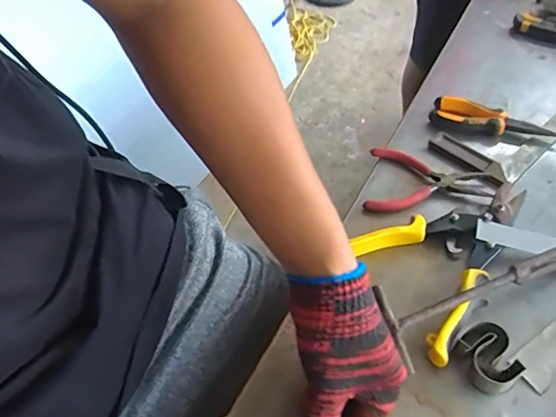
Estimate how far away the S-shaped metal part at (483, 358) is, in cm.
41.2
